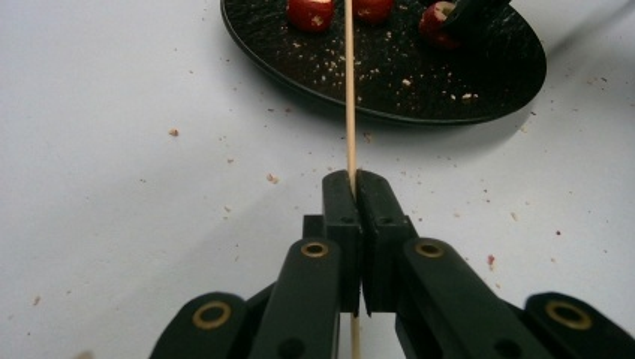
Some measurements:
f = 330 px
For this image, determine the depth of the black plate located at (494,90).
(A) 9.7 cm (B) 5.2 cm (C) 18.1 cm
(C) 18.1 cm
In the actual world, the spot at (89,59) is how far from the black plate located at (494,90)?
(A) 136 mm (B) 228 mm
(B) 228 mm
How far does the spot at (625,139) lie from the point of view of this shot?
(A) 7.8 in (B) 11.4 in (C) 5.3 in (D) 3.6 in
(A) 7.8 in
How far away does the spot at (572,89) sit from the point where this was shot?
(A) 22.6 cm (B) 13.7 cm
(A) 22.6 cm
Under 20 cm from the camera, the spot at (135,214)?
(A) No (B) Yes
(B) Yes
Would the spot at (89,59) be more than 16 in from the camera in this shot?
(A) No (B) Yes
(A) No
